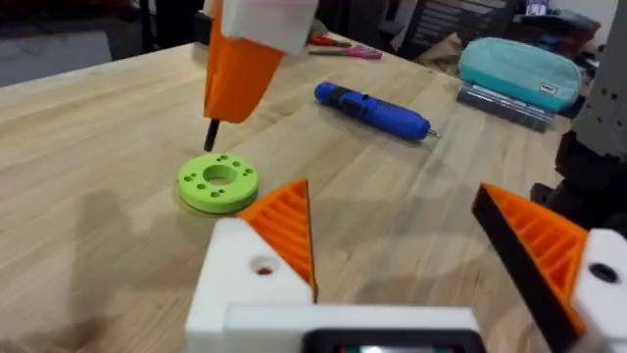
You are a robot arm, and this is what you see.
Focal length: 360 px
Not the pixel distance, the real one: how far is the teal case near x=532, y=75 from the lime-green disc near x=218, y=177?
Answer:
Roughly 67.2 centimeters.
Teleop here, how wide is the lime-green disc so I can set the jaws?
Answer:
About 8.5 centimeters, judging by the image.
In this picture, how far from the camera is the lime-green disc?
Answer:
42.1 centimeters.
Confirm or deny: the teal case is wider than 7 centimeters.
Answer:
Yes
